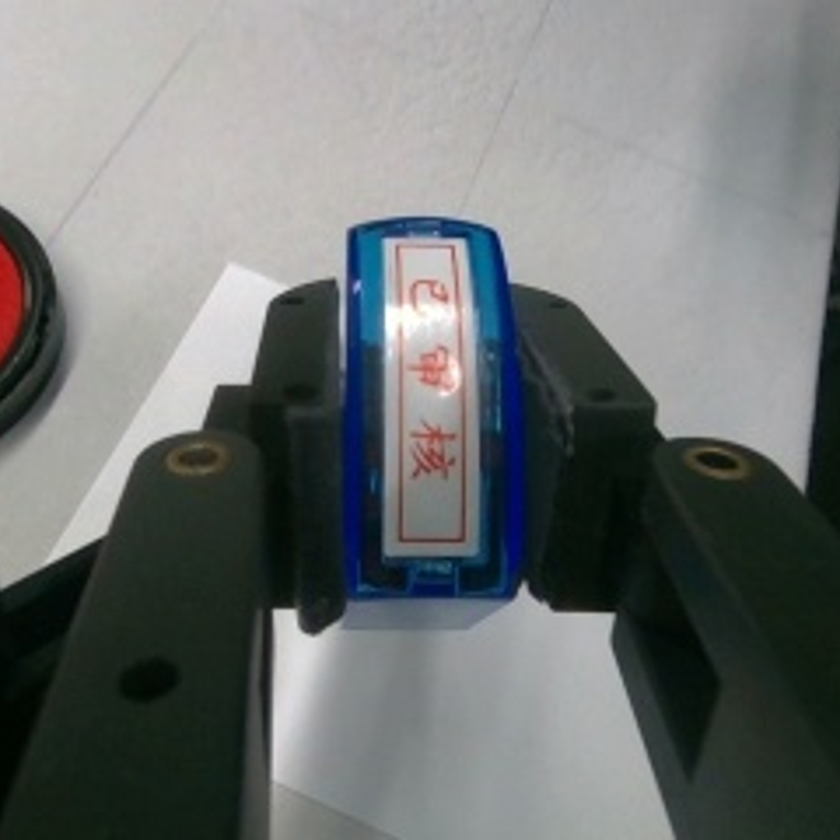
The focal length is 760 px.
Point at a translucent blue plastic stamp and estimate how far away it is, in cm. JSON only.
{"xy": [432, 411], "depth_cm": 9.4}
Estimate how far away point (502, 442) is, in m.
0.09
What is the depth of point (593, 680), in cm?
16.1
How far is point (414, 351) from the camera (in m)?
0.10
